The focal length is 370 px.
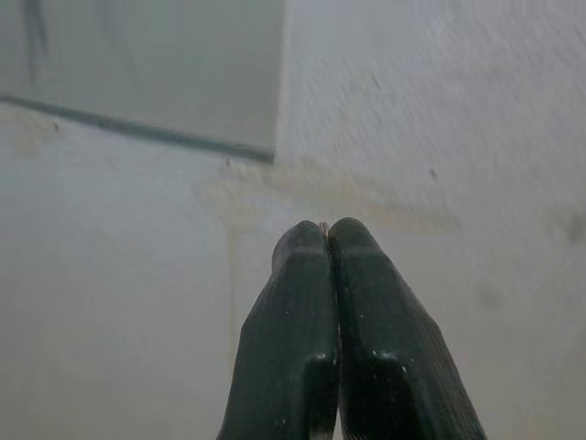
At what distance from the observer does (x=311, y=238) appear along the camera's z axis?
8.4 cm

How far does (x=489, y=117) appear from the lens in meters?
0.184

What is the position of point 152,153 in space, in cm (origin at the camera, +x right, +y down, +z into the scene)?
(-10.5, -4.5, 27.5)

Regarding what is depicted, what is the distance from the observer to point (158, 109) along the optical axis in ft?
0.842

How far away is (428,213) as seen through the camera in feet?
0.700

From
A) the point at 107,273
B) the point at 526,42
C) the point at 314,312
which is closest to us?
the point at 314,312

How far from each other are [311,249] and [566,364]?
223 millimetres

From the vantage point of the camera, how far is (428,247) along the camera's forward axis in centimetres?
22.1

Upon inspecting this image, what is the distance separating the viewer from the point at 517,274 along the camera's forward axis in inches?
8.15

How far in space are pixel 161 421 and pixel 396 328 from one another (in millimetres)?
458

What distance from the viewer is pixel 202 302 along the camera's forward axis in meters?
0.320

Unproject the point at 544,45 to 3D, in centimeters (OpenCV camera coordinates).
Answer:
(11.3, -7.5, 16.5)

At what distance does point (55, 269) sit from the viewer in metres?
0.389

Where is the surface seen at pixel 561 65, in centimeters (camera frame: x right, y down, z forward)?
(12.1, -6.6, 16.6)

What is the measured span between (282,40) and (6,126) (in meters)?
0.276

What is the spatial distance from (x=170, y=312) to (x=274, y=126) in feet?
0.686

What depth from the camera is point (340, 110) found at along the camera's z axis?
210 millimetres

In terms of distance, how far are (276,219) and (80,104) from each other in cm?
17.7

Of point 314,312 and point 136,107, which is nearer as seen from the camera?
point 314,312

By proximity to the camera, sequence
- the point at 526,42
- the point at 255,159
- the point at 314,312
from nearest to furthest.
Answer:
1. the point at 314,312
2. the point at 526,42
3. the point at 255,159

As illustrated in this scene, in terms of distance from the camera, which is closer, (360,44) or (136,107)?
(360,44)

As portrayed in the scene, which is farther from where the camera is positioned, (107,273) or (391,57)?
(107,273)

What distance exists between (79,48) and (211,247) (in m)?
0.169
